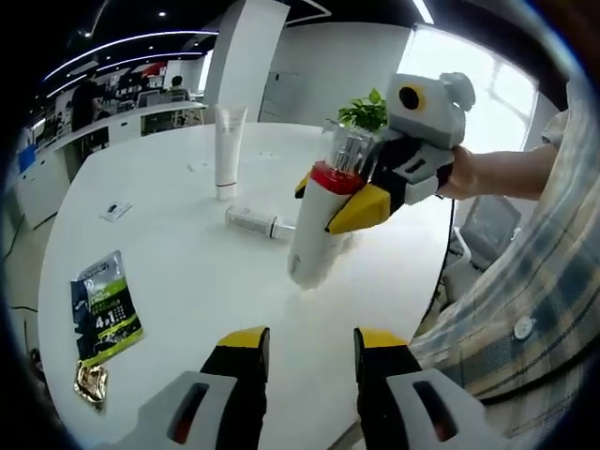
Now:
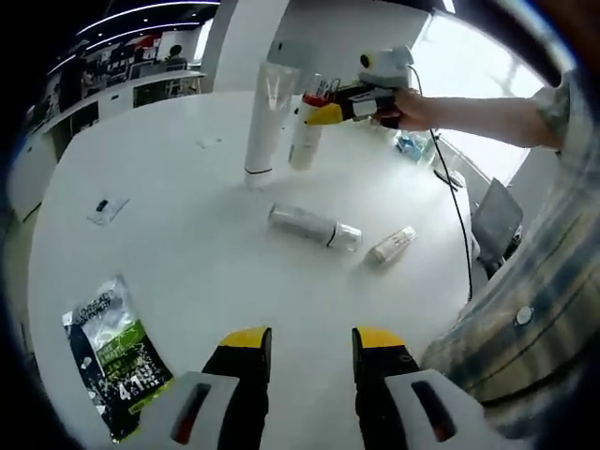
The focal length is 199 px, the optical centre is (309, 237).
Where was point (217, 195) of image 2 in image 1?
[195, 203]
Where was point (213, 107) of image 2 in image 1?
[206, 137]
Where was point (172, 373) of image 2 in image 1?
[137, 310]
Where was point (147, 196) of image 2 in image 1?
[146, 203]
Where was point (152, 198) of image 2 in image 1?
[149, 204]
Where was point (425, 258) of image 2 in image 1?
[377, 252]
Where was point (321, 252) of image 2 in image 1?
[263, 241]
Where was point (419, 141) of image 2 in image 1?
hidden
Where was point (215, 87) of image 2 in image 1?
[217, 118]
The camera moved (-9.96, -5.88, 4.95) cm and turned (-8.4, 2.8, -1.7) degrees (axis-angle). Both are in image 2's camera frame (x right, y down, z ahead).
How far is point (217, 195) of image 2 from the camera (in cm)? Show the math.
Match in image 1: (195, 203)
Lens distortion: too large to triangulate
Depth ≈ 25.7 cm
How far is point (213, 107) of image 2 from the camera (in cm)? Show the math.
Match in image 1: (206, 137)
Lens distortion: too large to triangulate
Depth ≈ 50.8 cm
